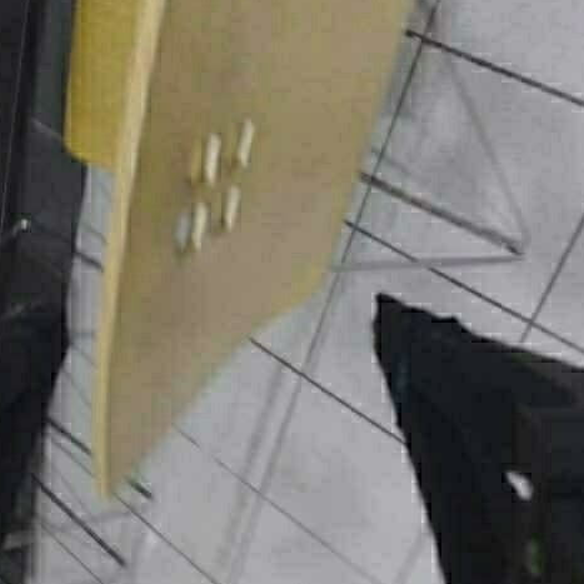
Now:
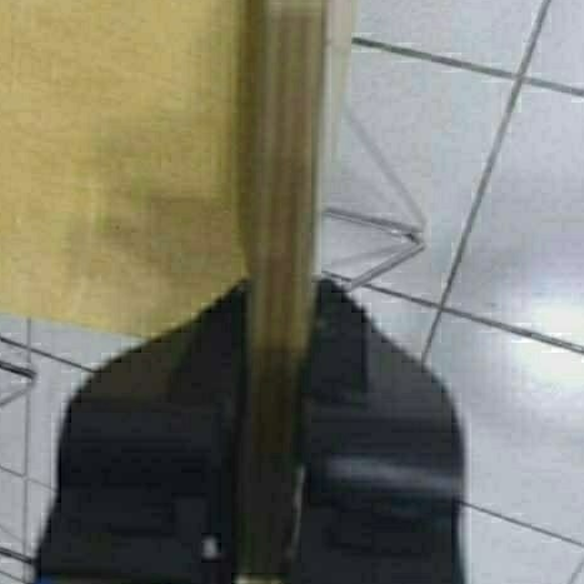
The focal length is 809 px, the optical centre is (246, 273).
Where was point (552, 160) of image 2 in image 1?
out of view
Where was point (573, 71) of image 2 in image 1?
out of view
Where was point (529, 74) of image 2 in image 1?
out of view
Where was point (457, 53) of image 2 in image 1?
[571, 97]
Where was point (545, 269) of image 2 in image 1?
out of view
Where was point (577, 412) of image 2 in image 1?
out of view
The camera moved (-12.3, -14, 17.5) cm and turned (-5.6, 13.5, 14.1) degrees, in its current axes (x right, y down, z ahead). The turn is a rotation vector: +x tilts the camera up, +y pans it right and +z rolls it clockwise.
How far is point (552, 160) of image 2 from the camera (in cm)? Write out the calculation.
Same point in image 1: out of view, so can't triangulate
Estimated depth ≈ 79.8 cm
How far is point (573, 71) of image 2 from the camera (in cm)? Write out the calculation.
Same point in image 1: out of view, so can't triangulate
Estimated depth ≈ 75.1 cm
